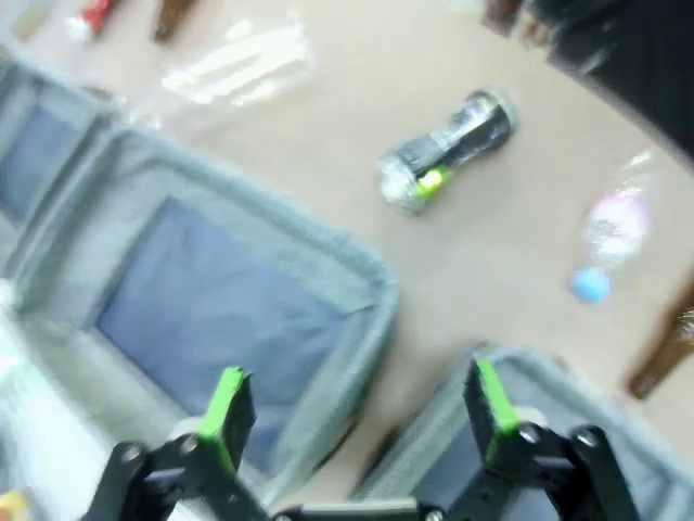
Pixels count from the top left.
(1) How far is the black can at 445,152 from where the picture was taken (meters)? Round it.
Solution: Approximately 0.31 meters.
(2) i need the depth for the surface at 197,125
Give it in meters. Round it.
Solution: Approximately 0.38 meters.
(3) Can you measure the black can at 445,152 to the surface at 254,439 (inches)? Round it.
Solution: Approximately 12 inches.
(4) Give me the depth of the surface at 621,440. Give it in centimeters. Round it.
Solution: Approximately 27 centimeters.
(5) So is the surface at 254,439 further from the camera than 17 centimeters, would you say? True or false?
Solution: True.
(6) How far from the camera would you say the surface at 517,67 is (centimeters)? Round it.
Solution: Approximately 37 centimeters.
